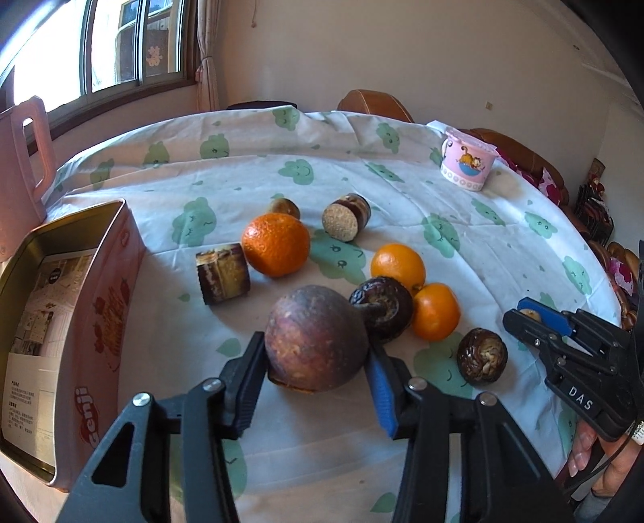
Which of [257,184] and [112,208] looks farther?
[257,184]

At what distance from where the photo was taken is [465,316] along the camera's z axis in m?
0.157

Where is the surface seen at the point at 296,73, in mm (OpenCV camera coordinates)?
(-176, -1904, 1743)

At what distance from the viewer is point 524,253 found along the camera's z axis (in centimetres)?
23.6

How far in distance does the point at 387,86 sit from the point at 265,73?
1.176 meters

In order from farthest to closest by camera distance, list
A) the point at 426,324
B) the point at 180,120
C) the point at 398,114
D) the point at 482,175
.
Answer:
the point at 398,114 > the point at 482,175 > the point at 180,120 > the point at 426,324

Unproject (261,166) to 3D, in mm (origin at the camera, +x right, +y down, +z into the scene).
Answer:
(-70, -143, 294)

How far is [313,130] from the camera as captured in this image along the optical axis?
0.331 meters

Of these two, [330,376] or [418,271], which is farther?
[418,271]

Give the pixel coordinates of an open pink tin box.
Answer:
(101, 289)

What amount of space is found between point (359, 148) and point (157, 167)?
1.009ft

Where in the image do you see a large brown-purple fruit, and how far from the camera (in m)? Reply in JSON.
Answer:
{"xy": [313, 338], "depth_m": 0.089}

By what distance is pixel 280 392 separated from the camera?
11.4cm

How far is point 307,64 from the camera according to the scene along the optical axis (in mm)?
1668

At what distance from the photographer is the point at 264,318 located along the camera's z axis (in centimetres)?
14.5

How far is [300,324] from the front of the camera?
0.092 meters

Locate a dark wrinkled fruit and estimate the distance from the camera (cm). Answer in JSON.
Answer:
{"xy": [382, 307], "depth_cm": 12.9}

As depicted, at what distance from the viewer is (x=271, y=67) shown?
1.684 metres

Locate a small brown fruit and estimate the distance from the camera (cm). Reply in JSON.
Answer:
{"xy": [283, 206], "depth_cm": 19.2}

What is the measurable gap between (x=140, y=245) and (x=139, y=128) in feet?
0.930

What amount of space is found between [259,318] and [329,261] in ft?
0.230
